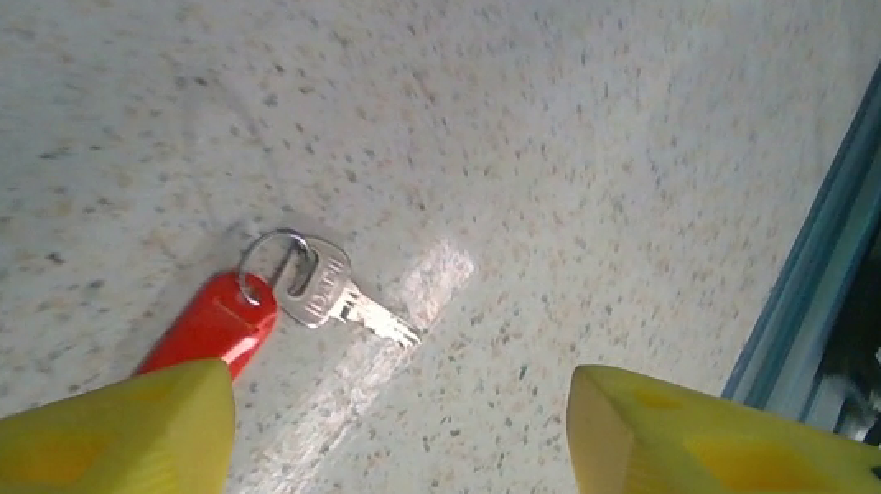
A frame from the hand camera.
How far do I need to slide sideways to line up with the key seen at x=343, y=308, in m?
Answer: That's 0.017 m to the left.
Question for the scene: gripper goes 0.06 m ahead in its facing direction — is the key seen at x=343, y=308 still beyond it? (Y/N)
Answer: Y
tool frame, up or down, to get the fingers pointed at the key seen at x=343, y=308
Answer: In the gripper's frame, the vertical direction toward the key seen at x=343, y=308 is down.
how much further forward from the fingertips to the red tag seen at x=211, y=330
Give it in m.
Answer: Something like 0.064 m.
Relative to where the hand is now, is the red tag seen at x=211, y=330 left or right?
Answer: Left for the red tag seen at x=211, y=330.
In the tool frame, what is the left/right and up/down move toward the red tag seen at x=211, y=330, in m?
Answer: Go 0.050 m to the left and 0.046 m down.
